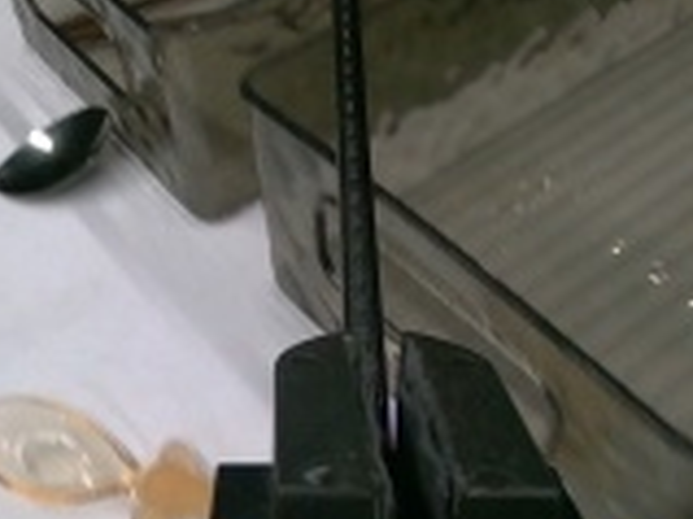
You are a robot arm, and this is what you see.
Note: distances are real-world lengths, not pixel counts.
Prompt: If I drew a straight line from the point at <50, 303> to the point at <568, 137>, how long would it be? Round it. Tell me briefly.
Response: Roughly 19 centimetres in a straight line.

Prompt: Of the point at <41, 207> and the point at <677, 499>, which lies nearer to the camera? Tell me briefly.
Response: That would be the point at <677, 499>.

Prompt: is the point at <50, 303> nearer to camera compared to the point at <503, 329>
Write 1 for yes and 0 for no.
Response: 0

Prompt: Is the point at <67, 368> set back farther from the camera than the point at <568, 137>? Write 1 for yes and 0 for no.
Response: 0

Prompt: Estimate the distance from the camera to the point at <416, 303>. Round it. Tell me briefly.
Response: 23 centimetres, roughly.

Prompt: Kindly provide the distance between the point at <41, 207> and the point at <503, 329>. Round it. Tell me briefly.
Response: That's roughly 20 centimetres.

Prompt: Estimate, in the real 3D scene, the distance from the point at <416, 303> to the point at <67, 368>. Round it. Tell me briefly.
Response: About 12 centimetres.

